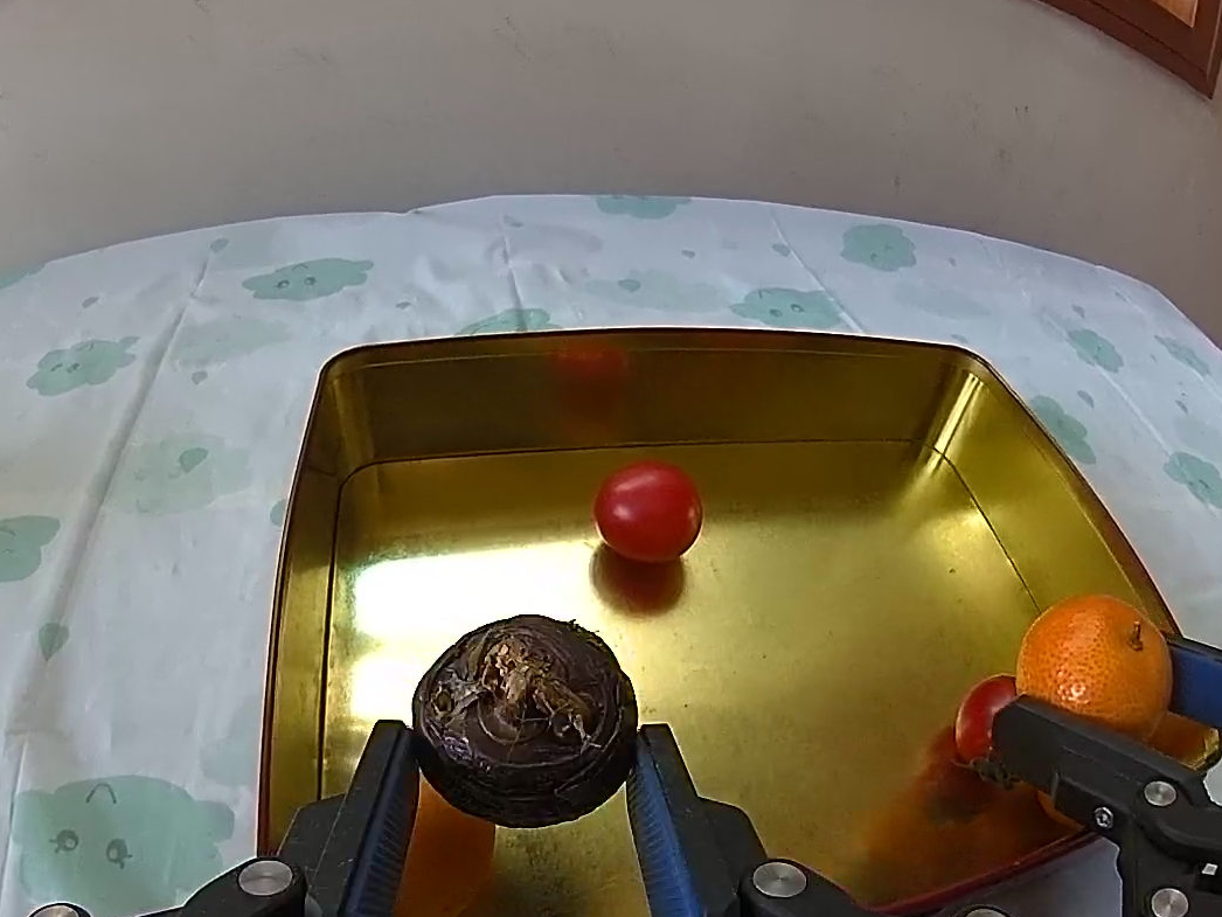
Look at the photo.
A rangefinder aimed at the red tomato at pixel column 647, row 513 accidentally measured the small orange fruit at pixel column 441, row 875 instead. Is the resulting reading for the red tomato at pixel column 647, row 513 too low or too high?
Too low
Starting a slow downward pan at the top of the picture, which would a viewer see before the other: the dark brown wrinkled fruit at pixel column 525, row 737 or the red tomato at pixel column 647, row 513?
The red tomato
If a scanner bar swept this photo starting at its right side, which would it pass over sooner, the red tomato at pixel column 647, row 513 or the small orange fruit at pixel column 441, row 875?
The red tomato
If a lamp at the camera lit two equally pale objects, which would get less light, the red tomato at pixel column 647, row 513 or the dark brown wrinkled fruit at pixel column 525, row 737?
The red tomato
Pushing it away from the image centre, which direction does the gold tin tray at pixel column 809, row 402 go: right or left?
Right
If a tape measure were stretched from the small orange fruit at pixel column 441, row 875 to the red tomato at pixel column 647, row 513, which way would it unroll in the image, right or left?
Right
